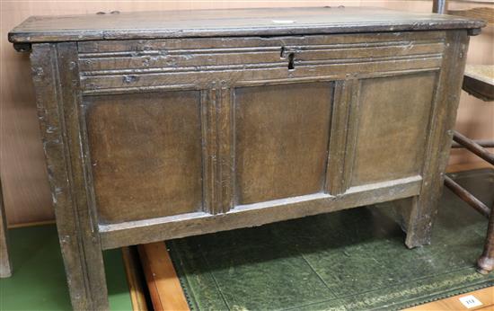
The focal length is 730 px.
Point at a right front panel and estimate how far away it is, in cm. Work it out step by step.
Location: (392, 127)
Edges: (372, 182), (410, 74)
Span in pixels = √((410 - 372)² + (182 - 74)²) = 114 px
Actual span ≈ 30.0 cm
Distance = focal length × actual span / span in pixels = 730 × 30.0 / 114 = 192.1 cm
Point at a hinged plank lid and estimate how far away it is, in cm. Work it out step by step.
Location: (232, 25)
Edges: (9, 36), (480, 22)
Span in pixels = √((480 - 9)² + (36 - 22)²) = 471 px
Actual span ≈ 112.0 cm
Distance = focal length × actual span / span in pixels = 730 × 112.0 / 471 = 173.6 cm
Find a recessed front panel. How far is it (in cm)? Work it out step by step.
Location: (145, 155)
Edges: (143, 218), (146, 93)
Span in pixels = √((146 - 143)² + (218 - 93)²) = 125 px
Actual span ≈ 29.0 cm
Distance = focal length × actual span / span in pixels = 730 × 29.0 / 125 = 169.4 cm
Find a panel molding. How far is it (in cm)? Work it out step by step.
Location: (217, 147)
Edges: (217, 83), (218, 213)
Span in pixels = √((218 - 217)² + (213 - 83)²) = 130 px
Actual span ≈ 31.0 cm
Distance = focal length × actual span / span in pixels = 730 × 31.0 / 130 = 174.1 cm
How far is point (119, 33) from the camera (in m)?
1.559
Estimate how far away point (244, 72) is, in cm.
168.3
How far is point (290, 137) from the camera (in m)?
1.802
